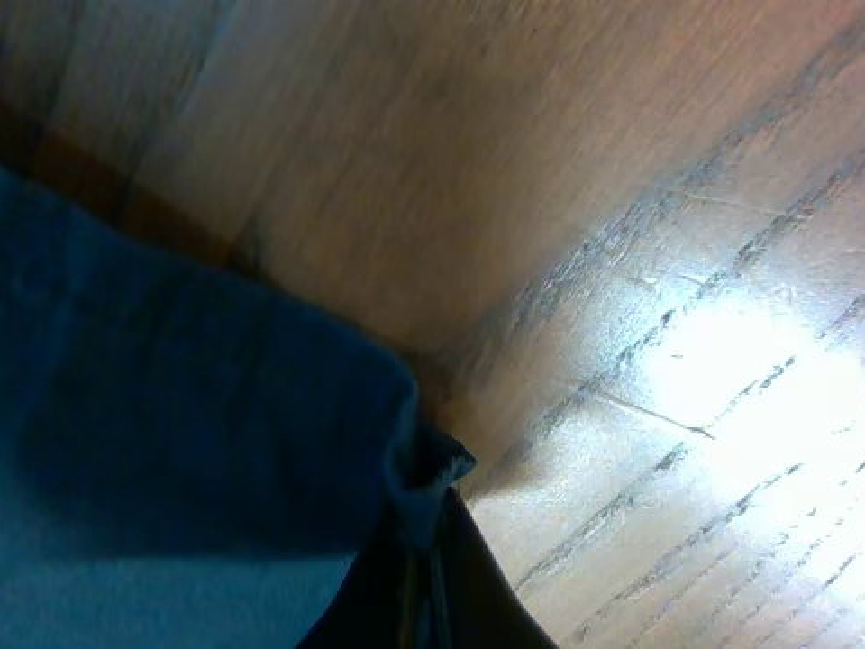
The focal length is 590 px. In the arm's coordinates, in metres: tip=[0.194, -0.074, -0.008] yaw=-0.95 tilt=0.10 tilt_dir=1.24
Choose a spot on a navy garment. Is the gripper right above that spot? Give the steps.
Navy garment: at (141, 447)
Where the gripper would land: (419, 509)
Error right in the picture ≈ -0.048 m
Error up in the picture ≈ 0.011 m
Picture right, in the arm's axes = (cos(yaw), sin(yaw)) = (cos(-0.95), sin(-0.95)) = (0.582, -0.813)
Picture up, in the arm's axes = (-sin(yaw), cos(yaw)) = (0.813, 0.582)
Move = error right * picture right + error up * picture up = -0.048 * (0.582, -0.813) + 0.011 * (0.813, 0.582) = (-0.019, 0.045) m
Target = tip + move = (0.194, -0.074) + (-0.019, 0.045) = (0.175, -0.029) m
Distance to move = sqrt((-0.019)^2 + 0.045^2) = 0.049 m
Lined up (within 0.02 m)? 0.049 >= 0.02, so no
